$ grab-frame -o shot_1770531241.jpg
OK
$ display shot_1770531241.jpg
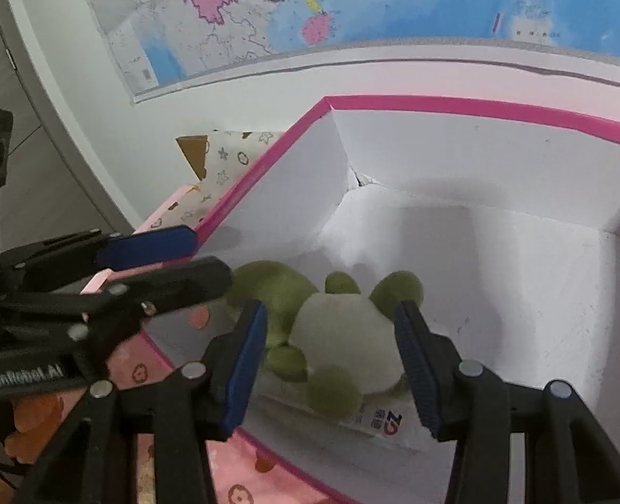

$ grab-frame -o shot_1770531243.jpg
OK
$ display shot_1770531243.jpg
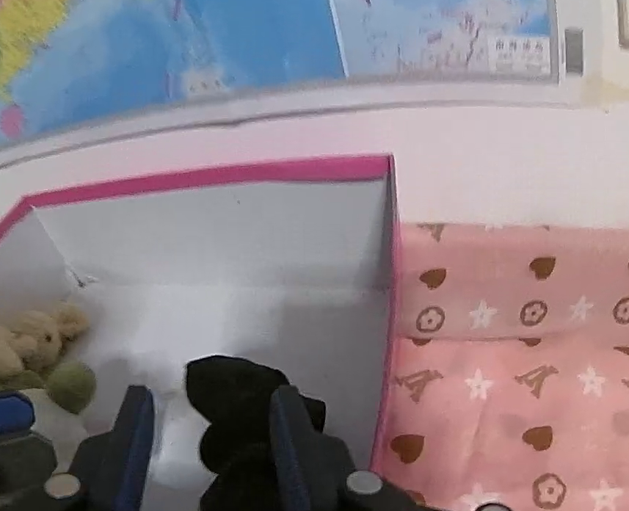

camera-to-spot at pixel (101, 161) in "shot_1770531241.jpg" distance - 111.5 cm.
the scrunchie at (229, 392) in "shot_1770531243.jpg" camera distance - 17.8 cm.
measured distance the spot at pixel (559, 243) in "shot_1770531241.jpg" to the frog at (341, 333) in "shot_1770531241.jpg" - 19.4 cm.
